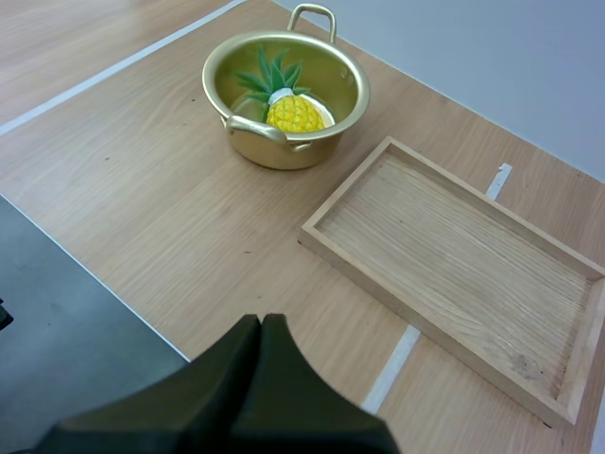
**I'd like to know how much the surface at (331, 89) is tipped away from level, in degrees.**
about 77°

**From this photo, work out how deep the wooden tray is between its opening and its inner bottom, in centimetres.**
about 1.6 cm

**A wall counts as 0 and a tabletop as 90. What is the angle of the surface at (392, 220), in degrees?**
about 90°

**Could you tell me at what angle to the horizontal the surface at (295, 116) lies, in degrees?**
about 13°

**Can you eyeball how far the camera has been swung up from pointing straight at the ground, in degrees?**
about 32°

